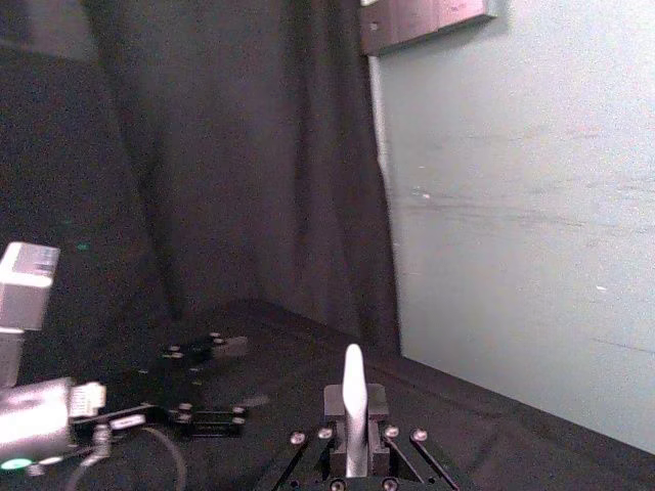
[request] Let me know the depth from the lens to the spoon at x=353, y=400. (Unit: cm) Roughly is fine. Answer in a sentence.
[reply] The spoon at x=353, y=400 has a depth from the camera of 14 cm.
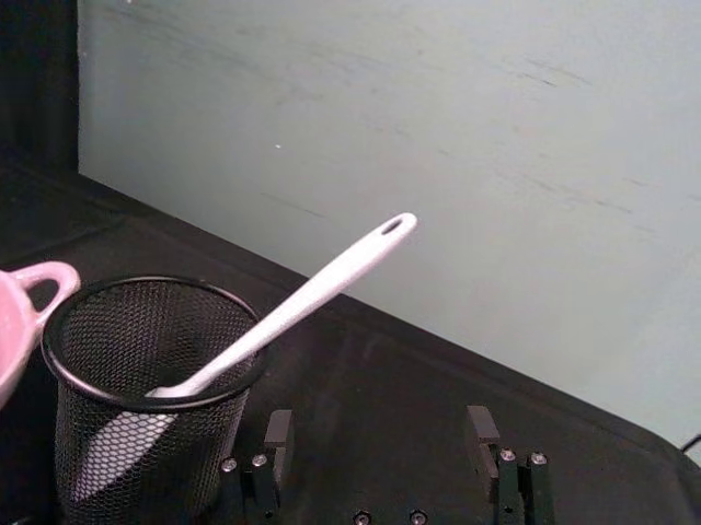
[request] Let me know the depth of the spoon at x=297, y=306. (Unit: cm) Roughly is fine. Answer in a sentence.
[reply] The spoon at x=297, y=306 has a depth from the camera of 18 cm.
